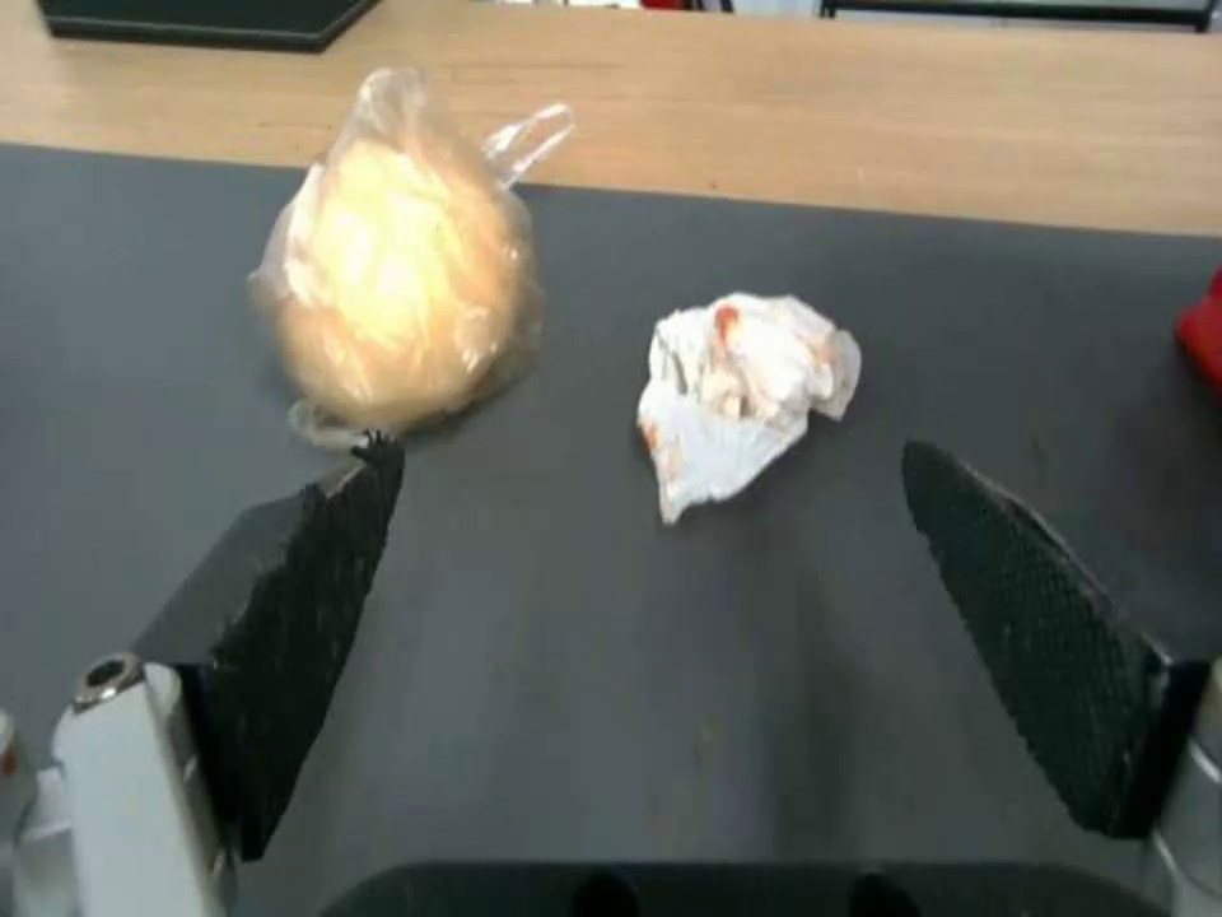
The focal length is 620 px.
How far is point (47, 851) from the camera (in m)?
0.065
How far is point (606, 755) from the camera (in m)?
0.144
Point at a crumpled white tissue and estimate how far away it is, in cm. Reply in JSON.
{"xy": [742, 395], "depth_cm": 18.9}
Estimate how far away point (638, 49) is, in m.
0.428
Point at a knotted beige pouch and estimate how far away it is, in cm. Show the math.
Location: (401, 288)
Edge pixels: (267, 243), (538, 281)
Apparent size = sqrt((538 - 267)^2 + (281 - 243)^2) = 274 px
Physical size ≈ 8.2 cm
Distance from the camera = focal length * physical size / apparent size = 620 * 8.2 / 274 = 18.6 cm
